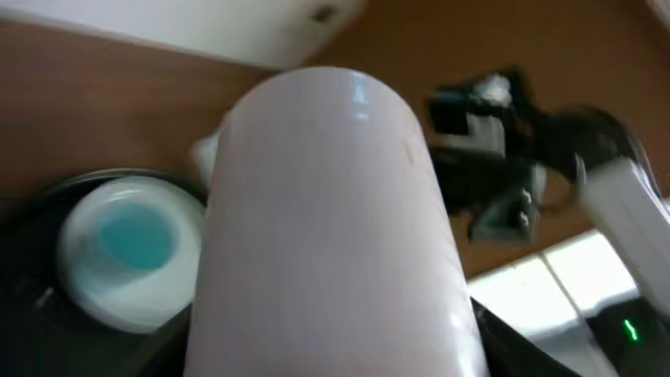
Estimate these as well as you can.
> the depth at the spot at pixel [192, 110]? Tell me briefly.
It's roughly 62.5 centimetres from the lens.
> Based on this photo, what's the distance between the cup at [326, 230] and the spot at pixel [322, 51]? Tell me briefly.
I'd say 107.8 centimetres.
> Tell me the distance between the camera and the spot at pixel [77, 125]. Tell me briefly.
Maybe 43.2 centimetres.
